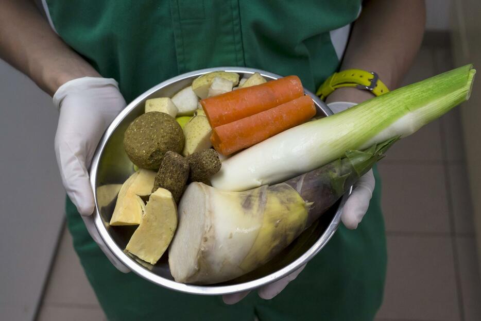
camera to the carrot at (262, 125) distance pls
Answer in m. That's 0.762 meters.
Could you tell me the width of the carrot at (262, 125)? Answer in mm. Best guess: 29 millimeters.
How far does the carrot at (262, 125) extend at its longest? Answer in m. I'd put the carrot at (262, 125) at 0.115 meters.
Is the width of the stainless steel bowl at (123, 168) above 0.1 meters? Yes
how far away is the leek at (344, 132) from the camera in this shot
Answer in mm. It's about 731 millimeters away.
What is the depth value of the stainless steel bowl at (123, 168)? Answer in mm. 775 millimeters, roughly.
